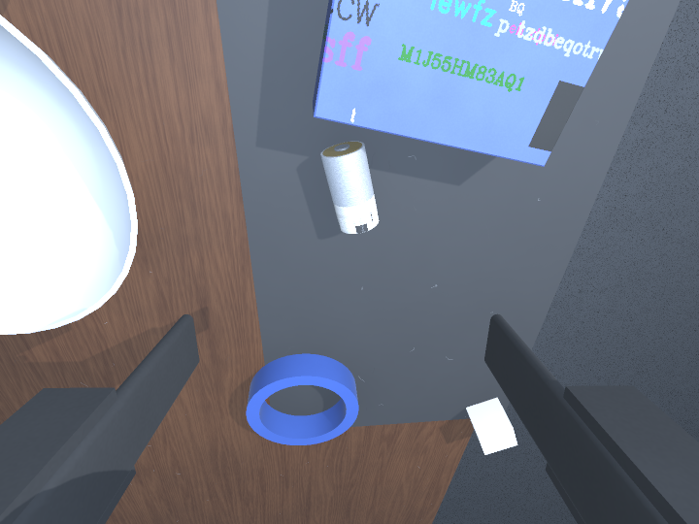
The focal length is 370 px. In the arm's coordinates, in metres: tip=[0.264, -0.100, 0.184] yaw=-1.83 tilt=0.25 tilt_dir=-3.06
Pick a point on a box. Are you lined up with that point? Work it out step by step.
Box: at (462, 69)
Spot straight below the gripper: (324, 174)
Gap right in the picture ≈ 0.063 m
Gap up in the picture ≈ 0.063 m
Picture right, in the arm's axes = (cos(yaw), sin(yaw)) = (cos(-1.83), sin(-1.83)) = (-0.256, -0.967)
Picture up, in the arm's axes = (-sin(yaw), cos(yaw)) = (0.967, -0.256)
Move = gap right × picture right + gap up × picture up = 0.063 × (-0.256, -0.967) + 0.063 × (0.967, -0.256) = (0.045, -0.077) m
New position = tip + move = (0.264, -0.100) + (0.045, -0.077) = (0.309, -0.177) m
Distance to move = √(0.045² + (-0.077)²) = 0.089 m
Lined up (within 0.02 m)? 0.089 ≥ 0.02, so no
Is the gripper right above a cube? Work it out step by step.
Cube: at (491, 426)
Spot straight below the gripper: (324, 174)
Gap right in the picture ≈ 0.156 m
Gap up in the picture ≈ -0.247 m
Picture right, in the arm's axes = (cos(yaw), sin(yaw)) = (cos(-1.83), sin(-1.83)) = (-0.256, -0.967)
Picture up, in the arm's axes = (-sin(yaw), cos(yaw)) = (0.967, -0.256)
Move = gap right × picture right + gap up × picture up = 0.156 × (-0.256, -0.967) + (-0.247) × (0.967, -0.256) = (-0.279, -0.088) m
New position = tip + move = (0.264, -0.100) + (-0.279, -0.088) = (-0.015, -0.188) m
Distance to move = √((-0.279)² + (-0.088)²) = 0.293 m
Lined up (within 0.02 m)? 0.293 ≥ 0.02, so no
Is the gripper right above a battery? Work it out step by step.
Battery: at (350, 186)
Spot straight below the gripper: (324, 174)
Gap right in the picture ≈ 0.014 m
Gap up in the picture ≈ 0.002 m
Picture right, in the arm's axes = (cos(yaw), sin(yaw)) = (cos(-1.83), sin(-1.83)) = (-0.256, -0.967)
Picture up, in the arm's axes = (-sin(yaw), cos(yaw)) = (0.967, -0.256)
Move = gap right × picture right + gap up × picture up = 0.014 × (-0.256, -0.967) + 0.002 × (0.967, -0.256) = (-0.002, -0.014) m
New position = tip + move = (0.264, -0.100) + (-0.002, -0.014) = (0.262, -0.114) m
Distance to move = √((-0.002)² + (-0.014)²) = 0.014 m
Lined up (within 0.02 m)? 0.014 < 0.02, so yes
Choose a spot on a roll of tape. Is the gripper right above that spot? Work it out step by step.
Roll of tape: at (304, 424)
Spot straight below the gripper: (324, 174)
Gap right in the picture ≈ -0.026 m
Gap up in the picture ≈ -0.246 m
Picture right, in the arm's axes = (cos(yaw), sin(yaw)) = (cos(-1.83), sin(-1.83)) = (-0.256, -0.967)
Picture up, in the arm's axes = (-sin(yaw), cos(yaw)) = (0.967, -0.256)
Move = gap right × picture right + gap up × picture up = -0.026 × (-0.256, -0.967) + (-0.246) × (0.967, -0.256) = (-0.231, 0.088) m
New position = tip + move = (0.264, -0.100) + (-0.231, 0.088) = (0.033, -0.012) m
Distance to move = √((-0.231)² + 0.088²) = 0.247 m
Lined up (within 0.02 m)? 0.247 ≥ 0.02, so no
